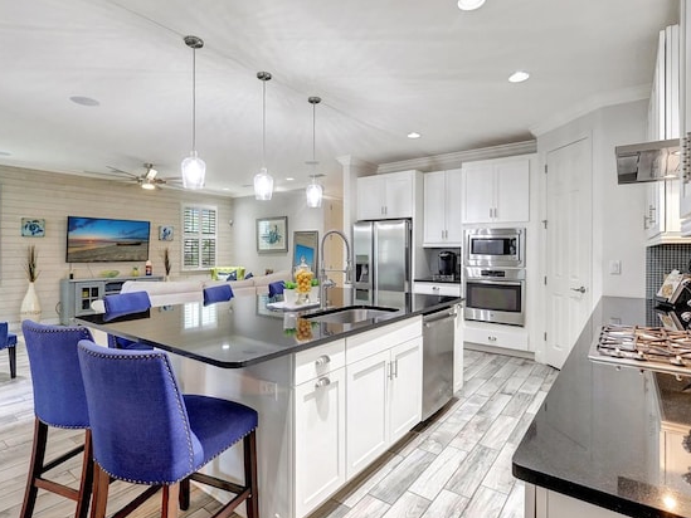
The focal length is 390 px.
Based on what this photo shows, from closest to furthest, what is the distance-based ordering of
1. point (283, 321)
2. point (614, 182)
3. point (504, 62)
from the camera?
point (283, 321), point (504, 62), point (614, 182)

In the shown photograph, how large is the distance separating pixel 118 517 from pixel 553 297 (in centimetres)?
403

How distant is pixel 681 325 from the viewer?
176cm

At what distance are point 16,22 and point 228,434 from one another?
265 cm

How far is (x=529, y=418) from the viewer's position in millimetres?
2878

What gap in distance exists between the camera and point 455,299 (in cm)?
302

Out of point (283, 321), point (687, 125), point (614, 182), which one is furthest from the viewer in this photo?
point (614, 182)

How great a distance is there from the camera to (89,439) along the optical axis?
167 centimetres

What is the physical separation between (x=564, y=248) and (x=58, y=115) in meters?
5.21

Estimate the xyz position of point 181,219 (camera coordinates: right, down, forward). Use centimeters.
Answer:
(-355, -86, 843)

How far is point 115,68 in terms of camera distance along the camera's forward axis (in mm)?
2862

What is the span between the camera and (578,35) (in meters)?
2.41

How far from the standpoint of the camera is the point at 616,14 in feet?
7.18

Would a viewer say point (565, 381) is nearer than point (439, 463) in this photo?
Yes

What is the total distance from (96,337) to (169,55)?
6.75 ft

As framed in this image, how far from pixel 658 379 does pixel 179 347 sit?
1.60 metres

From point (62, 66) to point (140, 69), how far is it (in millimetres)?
529

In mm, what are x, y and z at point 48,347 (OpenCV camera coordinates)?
(-1173, 350, 1540)

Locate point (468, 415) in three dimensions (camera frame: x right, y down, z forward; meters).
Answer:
(0.93, 1.18, 2.93)

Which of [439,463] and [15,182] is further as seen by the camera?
[15,182]

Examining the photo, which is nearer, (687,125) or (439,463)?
(687,125)

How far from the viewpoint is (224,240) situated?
938 centimetres

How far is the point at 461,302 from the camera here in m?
3.11
